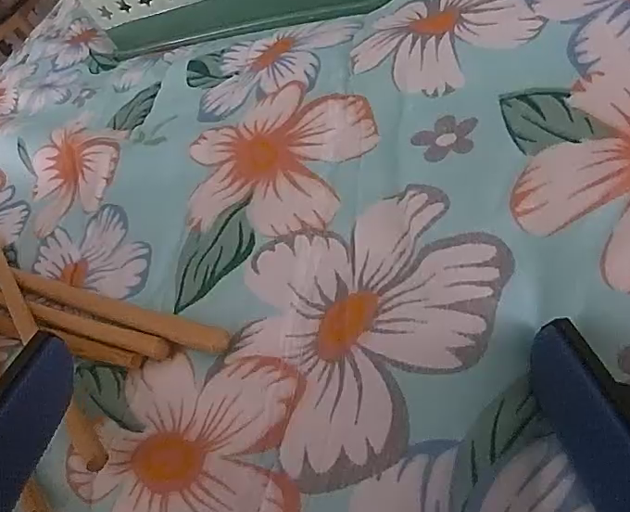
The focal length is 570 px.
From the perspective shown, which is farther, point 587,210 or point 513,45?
point 513,45

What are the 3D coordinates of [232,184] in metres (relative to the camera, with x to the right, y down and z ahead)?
(-0.027, -0.023, 0.183)

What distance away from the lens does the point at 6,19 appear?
4.006 ft

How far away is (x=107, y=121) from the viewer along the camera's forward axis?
9.97 inches

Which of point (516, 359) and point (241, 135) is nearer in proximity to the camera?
point (516, 359)

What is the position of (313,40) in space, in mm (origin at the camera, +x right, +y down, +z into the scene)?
(0, -83, 210)

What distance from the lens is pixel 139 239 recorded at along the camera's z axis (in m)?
0.188

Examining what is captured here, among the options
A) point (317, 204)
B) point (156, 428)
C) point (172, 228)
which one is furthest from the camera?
point (172, 228)

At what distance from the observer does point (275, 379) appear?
134 millimetres

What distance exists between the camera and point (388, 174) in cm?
15.5

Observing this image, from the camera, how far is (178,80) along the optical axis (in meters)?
0.245

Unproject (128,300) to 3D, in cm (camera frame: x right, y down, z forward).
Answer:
(-5.9, 1.5, 17.4)

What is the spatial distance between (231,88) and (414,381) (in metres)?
0.148

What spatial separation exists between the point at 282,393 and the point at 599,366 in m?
0.071

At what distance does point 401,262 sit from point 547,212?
0.037 m

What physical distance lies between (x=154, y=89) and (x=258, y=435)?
0.183m

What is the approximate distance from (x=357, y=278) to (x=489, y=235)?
3.4cm

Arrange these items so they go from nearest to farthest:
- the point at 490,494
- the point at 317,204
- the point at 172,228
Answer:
the point at 490,494
the point at 317,204
the point at 172,228

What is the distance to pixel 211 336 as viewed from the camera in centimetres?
14.7

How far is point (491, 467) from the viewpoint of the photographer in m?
0.099

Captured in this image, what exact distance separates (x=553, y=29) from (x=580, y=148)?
48 mm

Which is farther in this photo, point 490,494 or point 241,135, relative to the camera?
point 241,135

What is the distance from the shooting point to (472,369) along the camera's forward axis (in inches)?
4.42
